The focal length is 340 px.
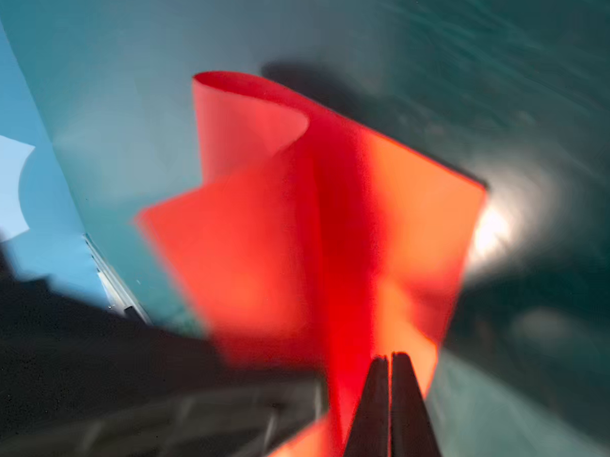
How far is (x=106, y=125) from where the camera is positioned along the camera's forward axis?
30.4cm

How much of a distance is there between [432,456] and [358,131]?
6.8 centimetres

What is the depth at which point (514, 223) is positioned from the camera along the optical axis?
0.211ft

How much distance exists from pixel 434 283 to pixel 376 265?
19 mm

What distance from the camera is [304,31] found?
0.090 meters

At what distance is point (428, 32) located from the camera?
0.062 m

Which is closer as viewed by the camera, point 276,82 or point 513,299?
point 513,299

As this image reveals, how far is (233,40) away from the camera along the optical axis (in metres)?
0.118

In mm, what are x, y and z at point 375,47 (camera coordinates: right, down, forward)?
(16, -39, 74)

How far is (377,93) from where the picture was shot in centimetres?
7.9

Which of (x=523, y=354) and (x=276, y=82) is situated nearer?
(x=523, y=354)

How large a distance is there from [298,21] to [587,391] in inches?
4.29

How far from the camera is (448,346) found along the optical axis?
3.73 inches

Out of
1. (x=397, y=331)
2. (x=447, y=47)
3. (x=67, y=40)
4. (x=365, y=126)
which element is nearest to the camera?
(x=447, y=47)

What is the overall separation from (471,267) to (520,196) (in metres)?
0.022

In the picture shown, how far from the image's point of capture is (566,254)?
5.9 cm

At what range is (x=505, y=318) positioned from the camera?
0.249 ft

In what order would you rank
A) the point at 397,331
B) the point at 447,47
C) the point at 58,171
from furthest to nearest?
the point at 58,171, the point at 397,331, the point at 447,47

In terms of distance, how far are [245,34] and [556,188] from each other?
0.101 meters

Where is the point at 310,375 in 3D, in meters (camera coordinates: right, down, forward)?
(0.002, 0.032, 0.088)

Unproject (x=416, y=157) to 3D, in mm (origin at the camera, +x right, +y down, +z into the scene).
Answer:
(27, -16, 77)

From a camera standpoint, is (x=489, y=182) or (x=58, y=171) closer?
(x=489, y=182)

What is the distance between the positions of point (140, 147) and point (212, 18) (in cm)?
14.8
